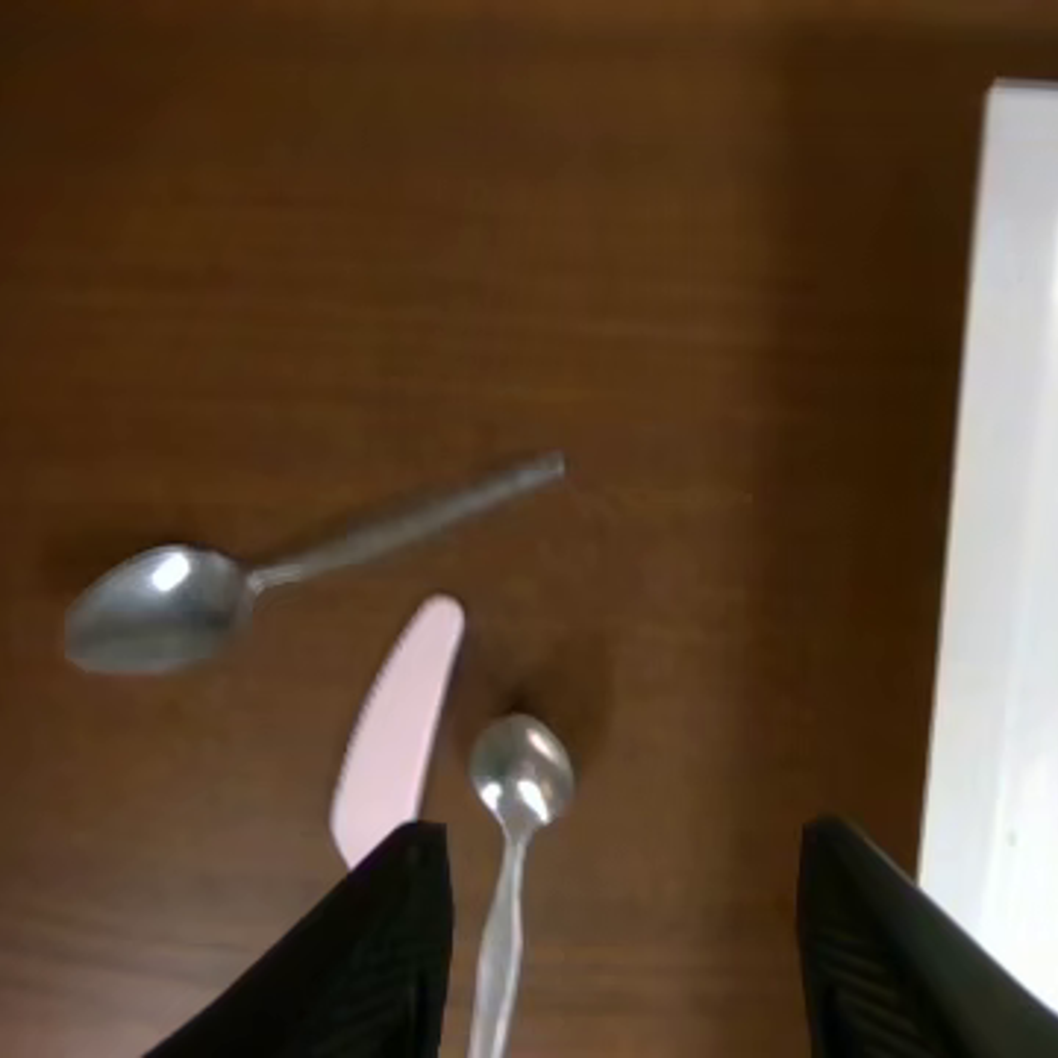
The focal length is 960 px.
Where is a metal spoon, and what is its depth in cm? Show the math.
Pixel: (163, 612)
Opposite edges: (65, 642), (558, 477)
Apparent span = sqrt((558 - 65)^2 + (642 - 477)^2) = 520 px
Actual span ≈ 14.0 cm
Distance from the camera = focal length * actual span / apparent span = 960 * 14.0 / 520 = 25.8 cm
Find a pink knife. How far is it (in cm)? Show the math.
Pixel: (389, 745)
Opposite edges: (356, 721), (430, 740)
Apparent span = sqrt((430 - 356)^2 + (740 - 721)^2) = 76 px
Actual span ≈ 2.1 cm
Distance from the camera = focal length * actual span / apparent span = 960 * 2.1 / 76 = 26.5 cm
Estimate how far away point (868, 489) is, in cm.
24.9
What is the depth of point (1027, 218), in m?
0.192
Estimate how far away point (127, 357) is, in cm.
25.3
